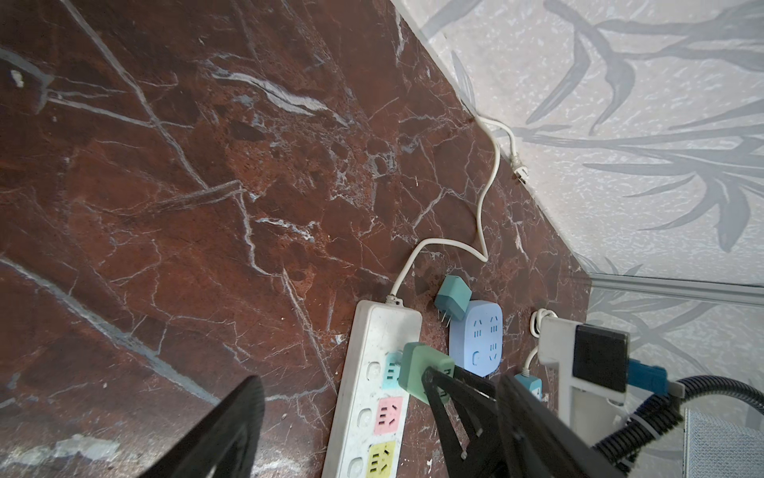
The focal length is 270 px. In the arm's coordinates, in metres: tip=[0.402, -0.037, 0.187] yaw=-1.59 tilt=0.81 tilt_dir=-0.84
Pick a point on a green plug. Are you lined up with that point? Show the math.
Green plug: at (421, 368)
Where the gripper would land if it went straight down: (253, 308)
Error right in the image: about 0.129 m
Error up in the image: about -0.056 m
Image right, in the arm's axes = (cos(yaw), sin(yaw)) = (cos(-1.59), sin(-1.59)) = (-0.019, -1.000)
Image up, in the arm's axes = (-sin(yaw), cos(yaw)) = (1.000, -0.019)
Move = error right * image right + error up * image up = 0.129 * (-0.019, -1.000) + (-0.056) * (1.000, -0.019) = (-0.058, -0.128) m
New position = tip + move = (0.402, -0.037) + (-0.058, -0.128) = (0.344, -0.165) m
Distance to move = sqrt((-0.058)^2 + (-0.128)^2) = 0.141 m
Lined up (within 0.02 m)? 0.141 >= 0.02, so no
